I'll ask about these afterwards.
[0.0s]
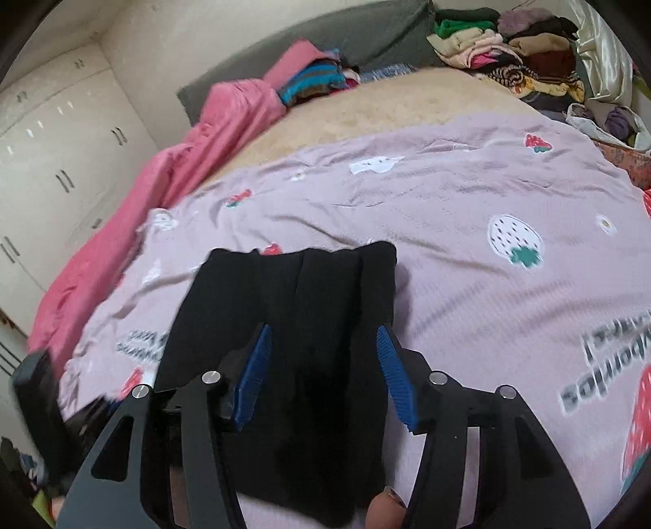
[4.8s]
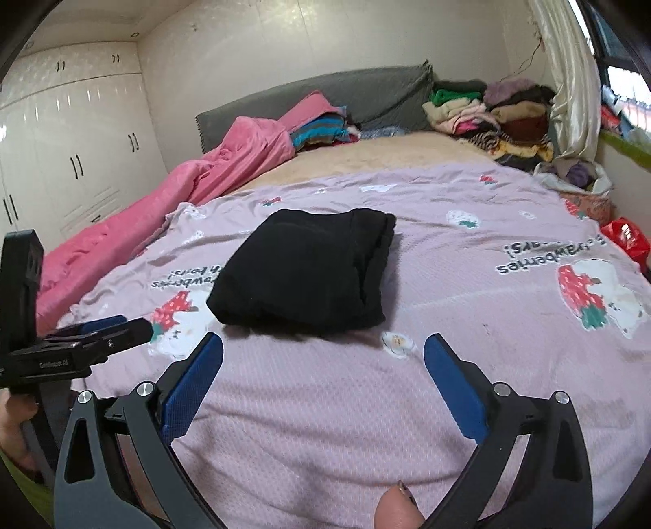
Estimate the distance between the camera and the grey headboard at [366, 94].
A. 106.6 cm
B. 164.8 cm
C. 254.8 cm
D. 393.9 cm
B

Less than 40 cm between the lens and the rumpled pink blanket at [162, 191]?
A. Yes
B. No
B

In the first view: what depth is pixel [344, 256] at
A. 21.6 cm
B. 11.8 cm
A

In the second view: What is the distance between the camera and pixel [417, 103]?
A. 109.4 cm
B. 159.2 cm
B

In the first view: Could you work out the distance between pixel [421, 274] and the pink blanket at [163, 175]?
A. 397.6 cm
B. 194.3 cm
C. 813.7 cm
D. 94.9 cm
D

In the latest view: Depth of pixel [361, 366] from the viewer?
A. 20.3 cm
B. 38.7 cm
A

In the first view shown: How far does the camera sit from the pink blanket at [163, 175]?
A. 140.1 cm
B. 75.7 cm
B

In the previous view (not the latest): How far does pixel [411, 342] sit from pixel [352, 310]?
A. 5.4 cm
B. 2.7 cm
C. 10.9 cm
A

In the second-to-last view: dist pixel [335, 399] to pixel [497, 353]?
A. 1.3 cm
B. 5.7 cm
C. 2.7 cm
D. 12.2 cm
D

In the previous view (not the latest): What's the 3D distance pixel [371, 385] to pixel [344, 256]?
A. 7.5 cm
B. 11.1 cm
B

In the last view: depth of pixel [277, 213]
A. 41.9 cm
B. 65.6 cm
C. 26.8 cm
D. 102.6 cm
A

